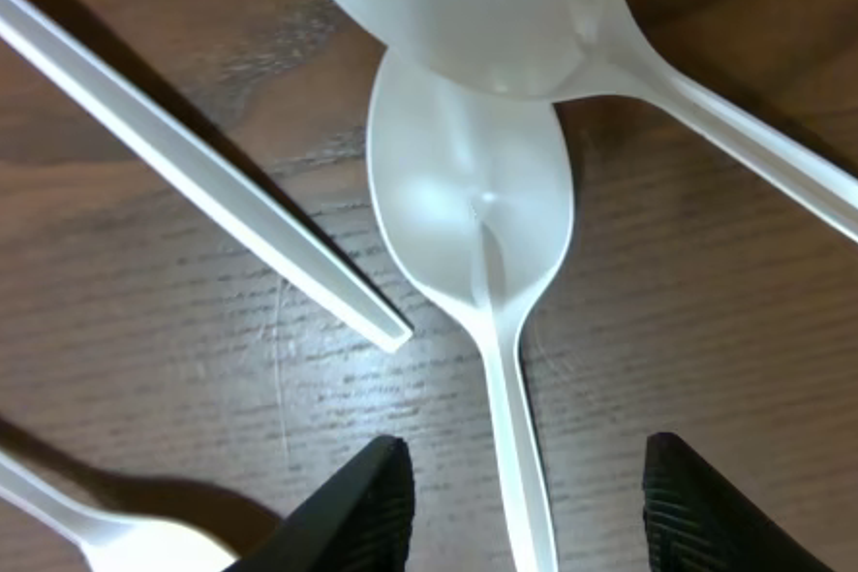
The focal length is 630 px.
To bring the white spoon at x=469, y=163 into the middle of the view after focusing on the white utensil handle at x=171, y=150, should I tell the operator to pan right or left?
right

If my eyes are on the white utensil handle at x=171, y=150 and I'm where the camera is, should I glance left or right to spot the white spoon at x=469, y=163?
right

